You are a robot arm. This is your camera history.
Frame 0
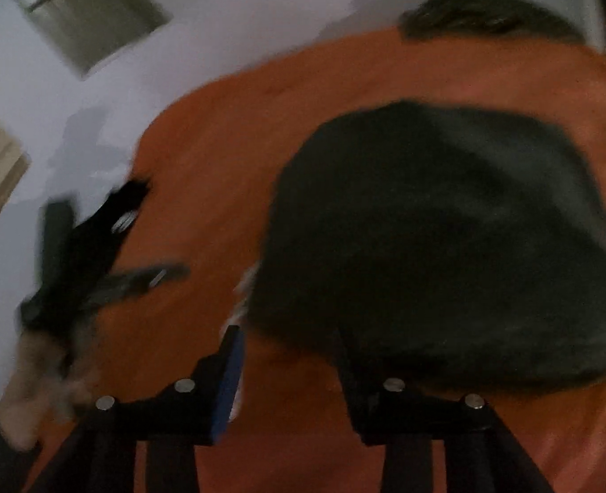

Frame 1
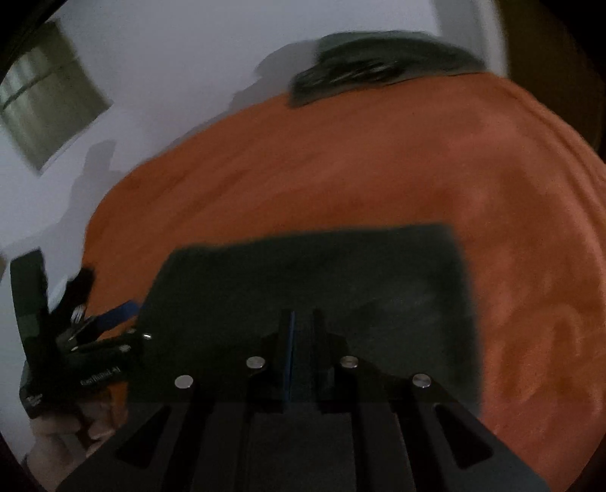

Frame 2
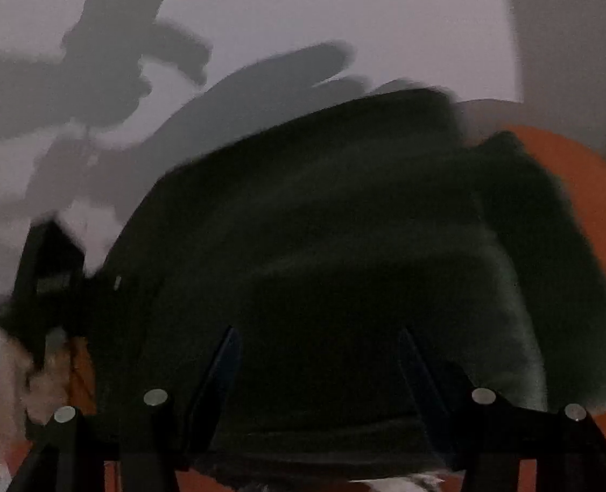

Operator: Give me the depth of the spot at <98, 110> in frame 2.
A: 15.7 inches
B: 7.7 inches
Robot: A
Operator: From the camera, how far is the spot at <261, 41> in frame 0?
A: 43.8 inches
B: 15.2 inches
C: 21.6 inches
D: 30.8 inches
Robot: D
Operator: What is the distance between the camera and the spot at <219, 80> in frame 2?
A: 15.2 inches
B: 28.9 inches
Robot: A
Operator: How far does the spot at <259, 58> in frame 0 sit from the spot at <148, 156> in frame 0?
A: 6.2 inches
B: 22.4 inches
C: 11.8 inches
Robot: B
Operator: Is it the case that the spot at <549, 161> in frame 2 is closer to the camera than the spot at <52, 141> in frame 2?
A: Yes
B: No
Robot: A
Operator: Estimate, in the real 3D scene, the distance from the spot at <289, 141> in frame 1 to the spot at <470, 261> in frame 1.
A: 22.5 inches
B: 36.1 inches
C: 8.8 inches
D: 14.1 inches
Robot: D
